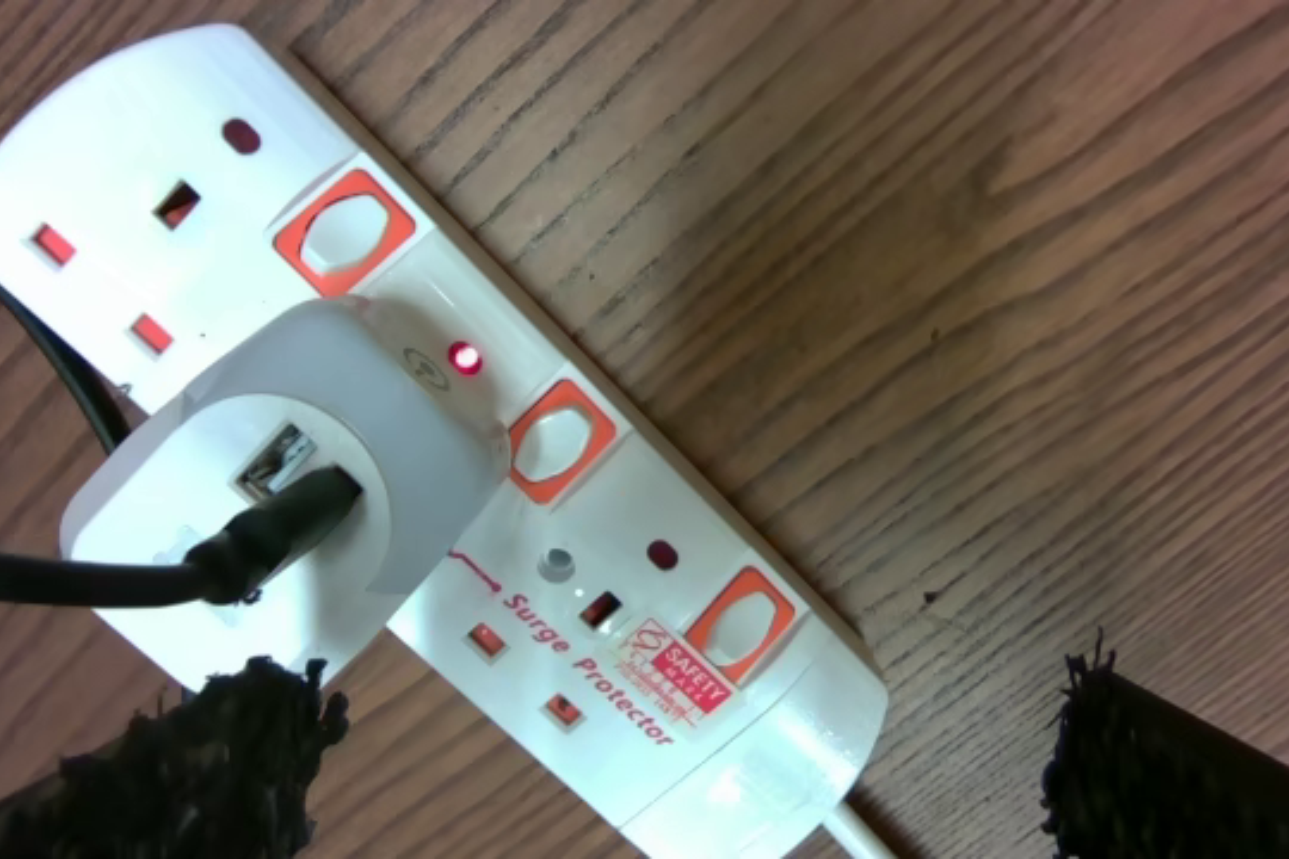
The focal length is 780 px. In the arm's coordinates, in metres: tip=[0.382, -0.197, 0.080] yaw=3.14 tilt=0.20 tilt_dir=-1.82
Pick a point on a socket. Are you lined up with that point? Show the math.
Socket: pixel (657, 573)
Going straight down, the gripper lands at: (681, 522)
Gap right in the image ≈ -0.005 m
Gap up in the image ≈ -0.010 m
Image right, in the arm's axes = (cos(yaw), sin(yaw)) = (cos(3.14), sin(3.14)) = (-1.000, 0.002)
Image up, in the arm's axes = (-sin(yaw), cos(yaw)) = (-0.002, -1.000)
Move = gap right × image right + gap up × image up = -0.005 × (-1.000, 0.002) + (-0.010) × (-0.002, -1.000) = (0.005, 0.010) m
Target = tip + move = (0.382, -0.197) + (0.005, 0.010) = (0.387, -0.187) m
Length of the move = √(0.005² + 0.010²) = 0.011 m
Lined up (within 0.02 m)? 0.011 < 0.02, so yes
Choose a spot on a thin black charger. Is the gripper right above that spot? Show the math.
Thin black charger: pixel (106, 573)
Going straight down, the gripper lands at: (681, 522)
Gap right in the image ≈ -0.062 m
Gap up in the image ≈ 0.022 m, after correcting for the viewing angle (in raw pixels, the point is below the landing spot)
Image right, in the arm's axes = (cos(yaw), sin(yaw)) = (cos(3.14), sin(3.14)) = (-1.000, 0.002)
Image up, in the arm's axes = (-sin(yaw), cos(yaw)) = (-0.002, -1.000)
Move = gap right × image right + gap up × image up = -0.062 × (-1.000, 0.002) + 0.022 × (-0.002, -1.000) = (0.062, -0.022) m
Target = tip + move = (0.382, -0.197) + (0.062, -0.022) = (0.444, -0.219) m
Length of the move = √(0.062² + (-0.022)²) = 0.066 m
Lined up (within 0.02 m)? 0.066 ≥ 0.02, so no
